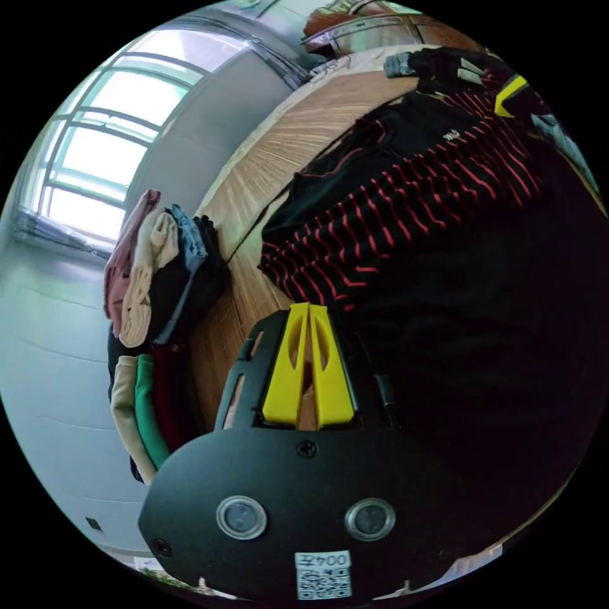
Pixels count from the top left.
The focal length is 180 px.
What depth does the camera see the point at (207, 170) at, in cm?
118.0 cm

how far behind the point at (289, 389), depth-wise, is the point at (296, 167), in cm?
25.2 cm

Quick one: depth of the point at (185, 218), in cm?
40.5 cm

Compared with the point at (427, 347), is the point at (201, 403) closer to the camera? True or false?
False

